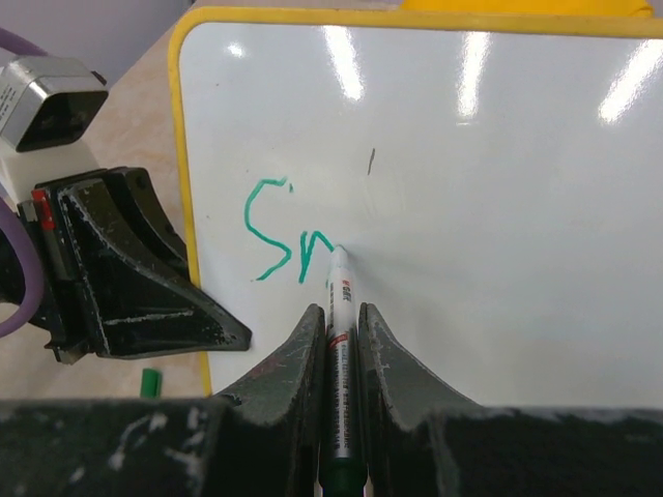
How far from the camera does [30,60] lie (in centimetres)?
21.4

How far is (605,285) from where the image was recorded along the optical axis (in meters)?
0.164

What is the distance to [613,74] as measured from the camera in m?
0.138

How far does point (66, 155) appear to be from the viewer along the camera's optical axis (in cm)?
25.6

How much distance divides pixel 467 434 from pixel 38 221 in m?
0.258

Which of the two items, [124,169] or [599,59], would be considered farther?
[124,169]

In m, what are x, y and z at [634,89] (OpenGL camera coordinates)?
(0.098, 0.051, -0.137)

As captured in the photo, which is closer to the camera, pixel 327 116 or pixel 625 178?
pixel 625 178

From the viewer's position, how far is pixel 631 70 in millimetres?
136

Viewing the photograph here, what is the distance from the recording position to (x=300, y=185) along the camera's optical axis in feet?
0.679

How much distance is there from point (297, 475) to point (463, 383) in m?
0.158

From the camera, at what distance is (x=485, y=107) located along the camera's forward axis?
16.0cm

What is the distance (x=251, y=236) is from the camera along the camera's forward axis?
230mm

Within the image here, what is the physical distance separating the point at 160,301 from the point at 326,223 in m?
0.110

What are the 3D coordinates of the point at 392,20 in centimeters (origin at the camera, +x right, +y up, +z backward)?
(2.3, 8.4, -16.4)

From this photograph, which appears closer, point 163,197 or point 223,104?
point 223,104

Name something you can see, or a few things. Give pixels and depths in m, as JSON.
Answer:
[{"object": "marker", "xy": [341, 295], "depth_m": 0.156}]

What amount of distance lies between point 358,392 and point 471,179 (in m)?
0.101
